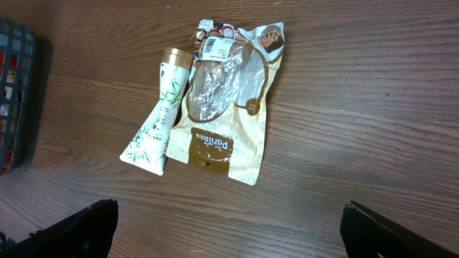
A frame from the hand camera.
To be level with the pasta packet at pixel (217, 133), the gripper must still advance 23.8 cm.
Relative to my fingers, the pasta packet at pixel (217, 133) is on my left.
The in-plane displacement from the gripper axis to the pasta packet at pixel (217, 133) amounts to 1.6 cm left and 8.0 cm down.
